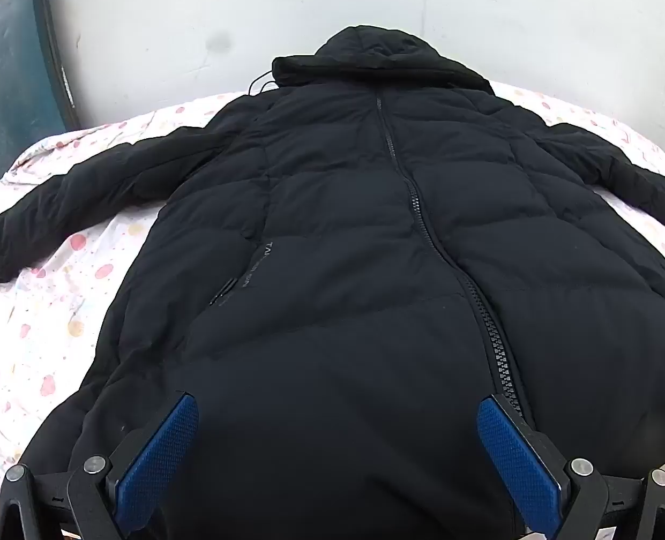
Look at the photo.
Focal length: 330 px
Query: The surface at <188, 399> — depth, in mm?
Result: 106 millimetres.
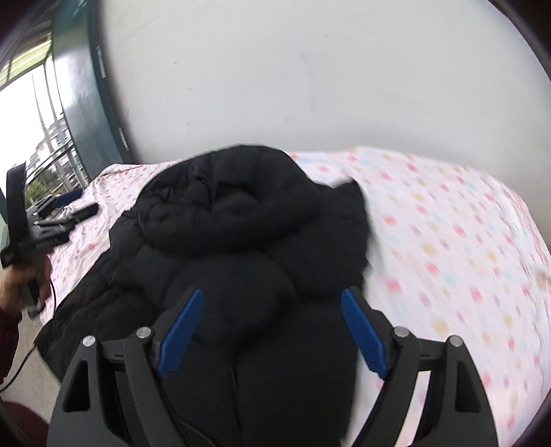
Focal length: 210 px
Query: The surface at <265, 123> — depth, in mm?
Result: 654 millimetres.
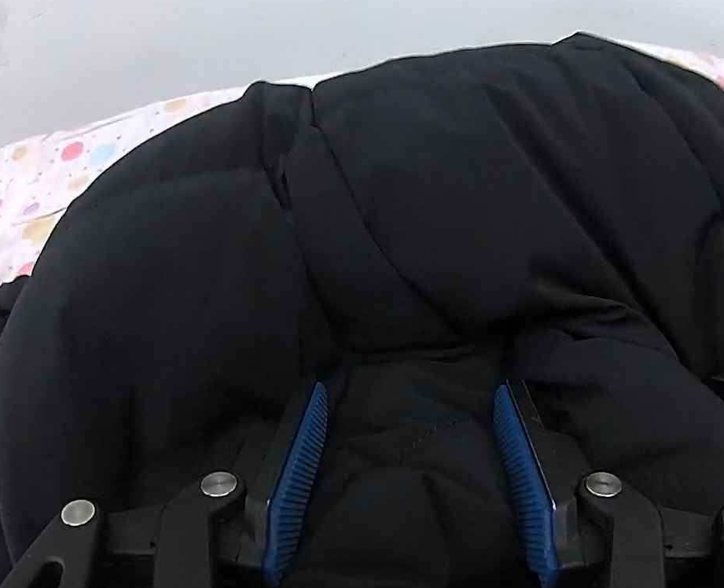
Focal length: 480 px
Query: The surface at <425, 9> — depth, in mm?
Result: 414 millimetres.
